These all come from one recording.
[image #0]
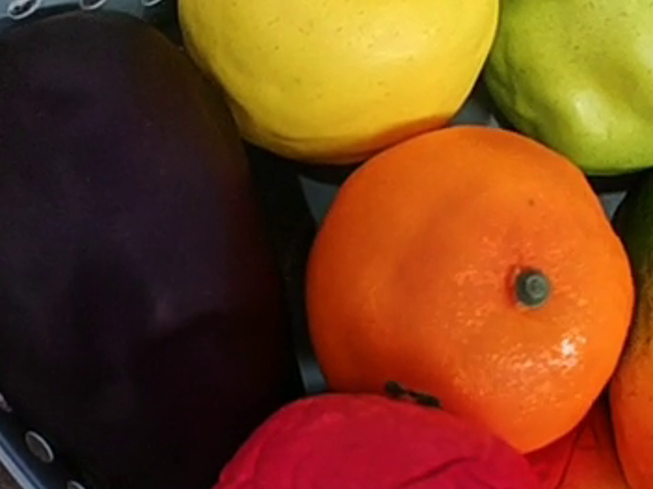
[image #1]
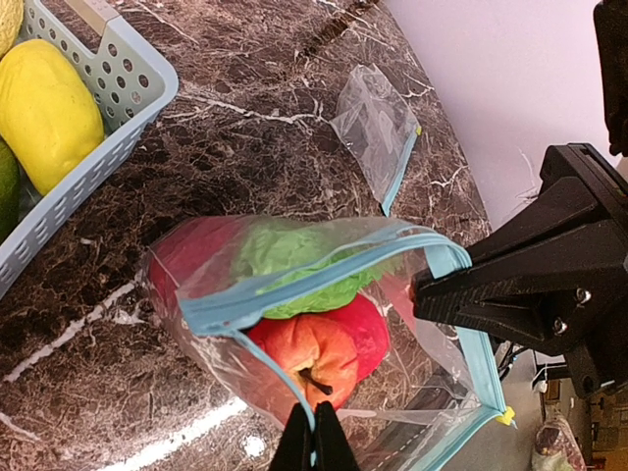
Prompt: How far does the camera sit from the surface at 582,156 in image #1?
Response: 10.8 centimetres

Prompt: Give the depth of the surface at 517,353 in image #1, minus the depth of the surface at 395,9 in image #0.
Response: 40.6 centimetres

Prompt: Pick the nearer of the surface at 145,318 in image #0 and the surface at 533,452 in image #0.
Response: the surface at 145,318 in image #0

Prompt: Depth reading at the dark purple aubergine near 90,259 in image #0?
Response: 10.4 centimetres

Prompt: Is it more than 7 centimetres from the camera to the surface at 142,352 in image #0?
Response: yes

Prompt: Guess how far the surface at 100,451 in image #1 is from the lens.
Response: 15.2 centimetres

